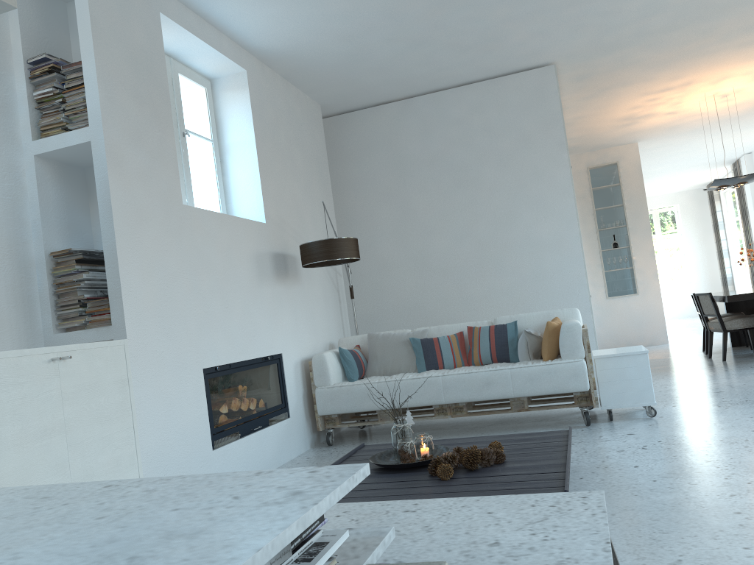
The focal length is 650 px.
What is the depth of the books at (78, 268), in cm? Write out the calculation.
Opposite edges: (52, 269), (104, 267)
Actual span ≈ 29.2 cm
Span in the image = √((104 − 52)² + (269 − 267)²) = 52 px
Depth = focal length × actual span ÷ span in the image = 650 × 29.2 ÷ 52 = 365.0 cm
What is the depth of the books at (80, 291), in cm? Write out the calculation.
Opposite edges: (54, 292), (107, 293)
Actual span ≈ 29.6 cm
Span in the image = √((107 − 54)² + (293 − 292)²) = 53 px
Depth = focal length × actual span ÷ span in the image = 650 × 29.6 ÷ 53 = 363.0 cm
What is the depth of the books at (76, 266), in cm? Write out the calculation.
Opposite edges: (54, 267), (104, 267)
Actual span ≈ 28.3 cm
Span in the image = 104 − 54 = 50 px
Depth = focal length × actual span ÷ span in the image = 650 × 28.3 ÷ 50 = 367.9 cm
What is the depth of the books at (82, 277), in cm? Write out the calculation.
Opposite edges: (54, 278), (106, 275)
Actual span ≈ 28.9 cm
Span in the image = √((106 − 54)² + (278 − 275)²) = 52 px
Depth = focal length × actual span ÷ span in the image = 650 × 28.9 ÷ 52 = 361.2 cm
